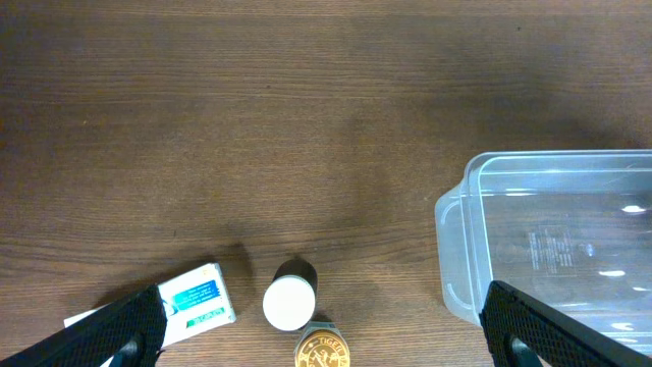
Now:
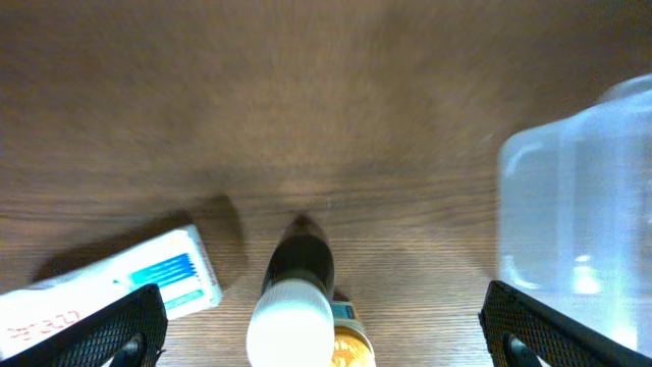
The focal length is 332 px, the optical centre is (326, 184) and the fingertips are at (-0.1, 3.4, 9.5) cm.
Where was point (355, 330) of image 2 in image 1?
[335, 332]
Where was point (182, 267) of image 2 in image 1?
[211, 290]
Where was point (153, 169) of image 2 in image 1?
[190, 225]
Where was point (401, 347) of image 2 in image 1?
[375, 360]
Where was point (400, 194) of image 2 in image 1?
[366, 239]
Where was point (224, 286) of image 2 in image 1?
[237, 312]
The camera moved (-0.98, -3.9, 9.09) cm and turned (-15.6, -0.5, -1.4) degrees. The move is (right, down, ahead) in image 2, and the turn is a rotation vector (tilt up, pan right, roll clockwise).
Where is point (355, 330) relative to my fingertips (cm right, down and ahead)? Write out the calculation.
Same point in image 1: (335, 332)
Lens distortion: small
With the camera's turn undone = (335, 332) rotated by (15.6, 0.5, 1.4) degrees = (335, 233)
Parallax in y = 233 - 330 = -97 px
Pixels from centre = 233 - 184 = 49 px
Depth = (focal length · move down - pixels from centre · move ahead) / parallax = (332 · (-3.9) - 49 · 9.09) / (-97) = (-1294.8 - 445.41) / (-97) = -1740.21 / (-97) = 17.9 cm
Right of the camera = (x - centre x) · depth / focal length = (355 - 326) · 17.9 / 332 = 1.6 cm
Down from the camera = (y - centre y) · depth / focal length = (330 - 184) · 17.9 / 332 = 7.9 cm
Offset = (right, down, depth) - fingertips = (1.6, 7.9, 17.9) - (-0.1, 3.4, 9.5) = (1.7, 4.5, 8.4) cm
Between the fingers? no
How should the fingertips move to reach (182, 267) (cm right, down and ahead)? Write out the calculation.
Same point in image 1: (211, 290)
Lens distortion: small
With the camera's turn undone = (211, 290) rotated by (15.6, 0.5, 1.4) degrees = (218, 193)
Parallax in y = 193 - 267 = -74 px
Pixels from centre = 193 - 184 = 9 px
Depth = (focal length · move down - pixels from centre · move ahead) / parallax = (332 · (-3.9) - 9 · 9.09) / (-74) = (-1294.8 - 81.81) / (-74) = -1376.61 / (-74) = 18.6 cm
Right of the camera = (x - centre x) · depth / focal length = (182 - 326) · 18.6 / 332 = -8.1 cm
Down from the camera = (y - centre y) · depth / focal length = (267 - 184) · 18.6 / 332 = 4.7 cm
Offset = (right, down, depth) - fingertips = (-8.1, 4.7, 18.6) - (-0.1, 3.4, 9.5) = (-8.0, 1.3, 9.1) cm
Between the fingers? no
